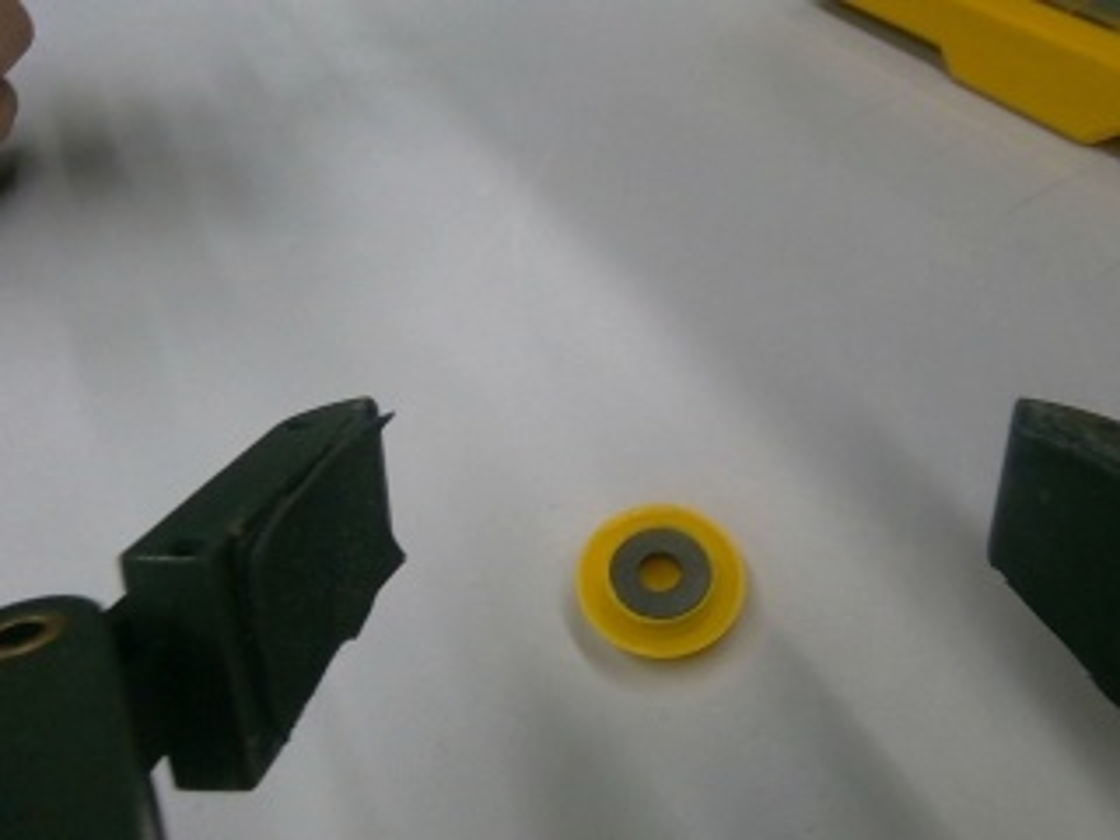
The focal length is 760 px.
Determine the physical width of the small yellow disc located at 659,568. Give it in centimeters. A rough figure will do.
3 centimeters
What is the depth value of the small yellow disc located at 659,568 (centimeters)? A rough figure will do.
14 centimeters
